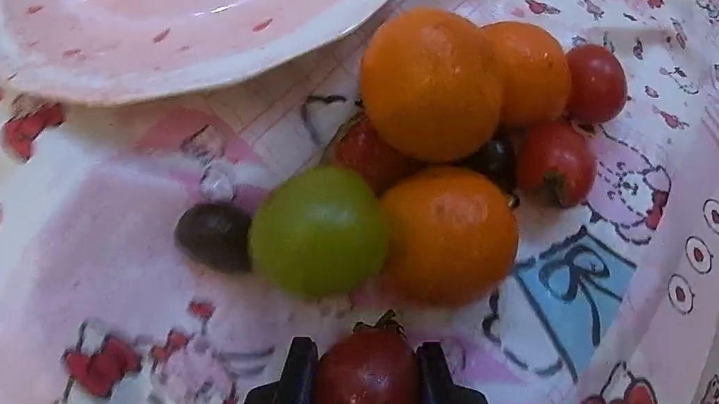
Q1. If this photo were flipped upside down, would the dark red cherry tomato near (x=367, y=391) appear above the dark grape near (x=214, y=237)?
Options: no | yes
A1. yes

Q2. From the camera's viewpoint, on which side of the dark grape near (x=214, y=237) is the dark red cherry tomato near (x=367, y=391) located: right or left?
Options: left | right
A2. right

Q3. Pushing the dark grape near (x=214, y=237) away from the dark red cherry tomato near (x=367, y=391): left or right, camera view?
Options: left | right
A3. left

